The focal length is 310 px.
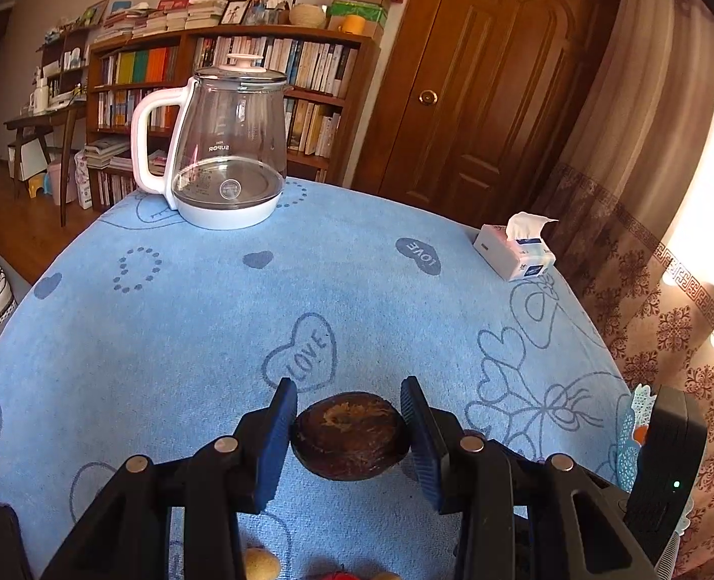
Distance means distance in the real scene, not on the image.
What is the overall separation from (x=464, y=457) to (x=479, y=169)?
1394 mm

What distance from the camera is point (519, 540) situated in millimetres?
94

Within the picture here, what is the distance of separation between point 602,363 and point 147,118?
687mm

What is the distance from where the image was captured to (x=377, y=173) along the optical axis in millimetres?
1350

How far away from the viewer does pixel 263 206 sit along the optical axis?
355 millimetres

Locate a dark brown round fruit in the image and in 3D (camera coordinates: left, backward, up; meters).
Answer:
[350, 436], at (0.002, -0.093, -0.047)

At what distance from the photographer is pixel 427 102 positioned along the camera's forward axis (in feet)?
3.660

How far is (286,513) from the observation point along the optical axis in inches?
6.01

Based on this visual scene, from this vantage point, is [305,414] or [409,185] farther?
[409,185]

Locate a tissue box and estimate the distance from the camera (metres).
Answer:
(514, 253), 0.422 metres

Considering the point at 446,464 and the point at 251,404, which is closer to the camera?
the point at 446,464

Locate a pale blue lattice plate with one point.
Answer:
[630, 427]

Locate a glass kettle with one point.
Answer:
(228, 144)

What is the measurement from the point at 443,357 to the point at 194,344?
0.227m

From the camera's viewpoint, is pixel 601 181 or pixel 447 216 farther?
pixel 447 216

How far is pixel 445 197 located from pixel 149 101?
1.283 metres

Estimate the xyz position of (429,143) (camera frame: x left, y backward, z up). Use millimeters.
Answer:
(-314, -1218, 637)

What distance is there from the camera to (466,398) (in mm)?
259

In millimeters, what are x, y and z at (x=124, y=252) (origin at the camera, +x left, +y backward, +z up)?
(246, -262, 44)

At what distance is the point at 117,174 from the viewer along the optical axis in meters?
1.322

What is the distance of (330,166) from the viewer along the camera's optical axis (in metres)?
1.168
